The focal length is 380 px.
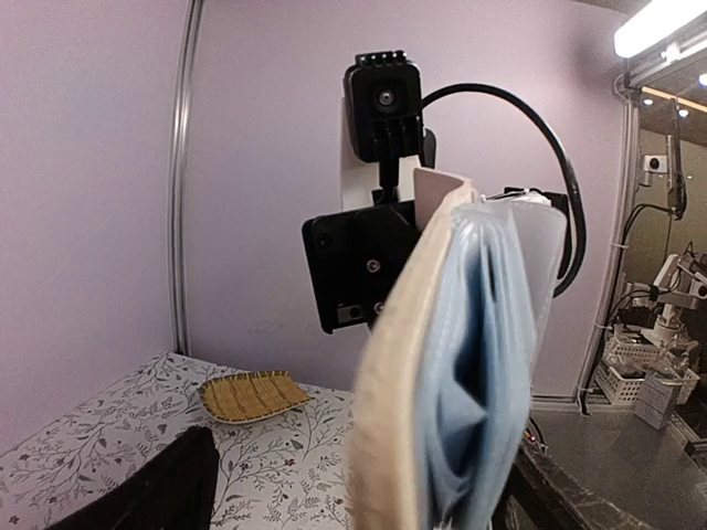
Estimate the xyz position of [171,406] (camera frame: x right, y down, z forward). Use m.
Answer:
(-0.356, 0.294, 0.657)

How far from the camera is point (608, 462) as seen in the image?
52.5 centimetres

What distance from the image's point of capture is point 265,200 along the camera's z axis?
829 mm

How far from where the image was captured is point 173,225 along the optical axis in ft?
2.859

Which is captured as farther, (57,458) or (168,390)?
(168,390)

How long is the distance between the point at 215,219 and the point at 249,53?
407mm

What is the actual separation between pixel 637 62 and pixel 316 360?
96.2 cm

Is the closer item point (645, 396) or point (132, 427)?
point (132, 427)

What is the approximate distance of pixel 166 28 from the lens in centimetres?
70.2

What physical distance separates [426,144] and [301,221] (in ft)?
1.811

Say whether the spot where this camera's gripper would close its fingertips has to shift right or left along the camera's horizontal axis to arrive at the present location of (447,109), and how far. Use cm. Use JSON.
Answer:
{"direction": "right", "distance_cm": 20.1}

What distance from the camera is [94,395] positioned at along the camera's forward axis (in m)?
0.632

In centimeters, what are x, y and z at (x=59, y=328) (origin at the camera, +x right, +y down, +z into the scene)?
(-54.1, 12.8, 54.9)

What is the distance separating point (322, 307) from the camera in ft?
0.663

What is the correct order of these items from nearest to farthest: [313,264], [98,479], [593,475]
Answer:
[313,264] → [98,479] → [593,475]

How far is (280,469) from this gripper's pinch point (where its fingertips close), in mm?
537

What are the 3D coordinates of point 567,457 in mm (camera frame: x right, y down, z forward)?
(406, 370, 556)

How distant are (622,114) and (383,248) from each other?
80.0 centimetres

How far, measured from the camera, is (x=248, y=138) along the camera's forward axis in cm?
81.2

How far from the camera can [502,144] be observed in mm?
703

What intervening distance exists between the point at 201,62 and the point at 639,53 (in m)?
0.956

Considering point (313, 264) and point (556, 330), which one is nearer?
point (313, 264)

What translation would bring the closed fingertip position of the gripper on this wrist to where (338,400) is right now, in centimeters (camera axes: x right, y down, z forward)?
(-2.4, 24.7, 67.1)

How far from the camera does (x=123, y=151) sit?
2.211ft

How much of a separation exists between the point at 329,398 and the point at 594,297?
2.054ft

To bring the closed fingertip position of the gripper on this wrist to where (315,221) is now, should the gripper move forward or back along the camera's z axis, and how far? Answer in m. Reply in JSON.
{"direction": "forward", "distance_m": 0.098}

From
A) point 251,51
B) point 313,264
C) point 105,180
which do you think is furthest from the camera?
point 251,51
